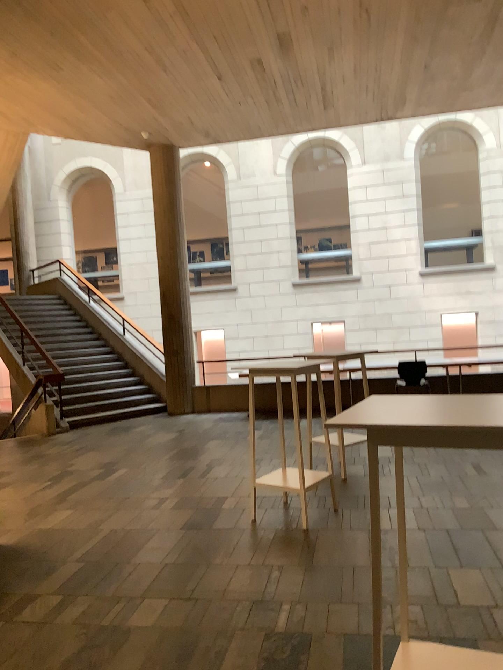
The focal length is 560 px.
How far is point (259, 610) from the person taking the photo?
287 cm

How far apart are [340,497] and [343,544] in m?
0.99

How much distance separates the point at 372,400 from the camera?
1.92 metres

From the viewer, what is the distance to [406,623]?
261cm

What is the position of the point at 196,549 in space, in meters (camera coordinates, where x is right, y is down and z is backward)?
(-0.37, 1.44, -3.70)

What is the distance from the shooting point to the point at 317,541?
367cm

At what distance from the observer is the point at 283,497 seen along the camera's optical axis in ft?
15.1

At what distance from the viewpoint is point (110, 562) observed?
3586mm

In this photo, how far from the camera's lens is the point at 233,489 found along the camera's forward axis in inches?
196

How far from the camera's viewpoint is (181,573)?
3.36 m

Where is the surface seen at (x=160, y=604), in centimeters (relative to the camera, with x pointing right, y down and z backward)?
(-50, 146, -300)

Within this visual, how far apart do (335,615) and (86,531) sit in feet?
7.11

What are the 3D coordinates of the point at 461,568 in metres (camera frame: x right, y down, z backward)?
(1.19, 1.34, -3.19)

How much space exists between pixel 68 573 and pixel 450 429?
2.86 meters

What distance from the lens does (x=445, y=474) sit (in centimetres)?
496
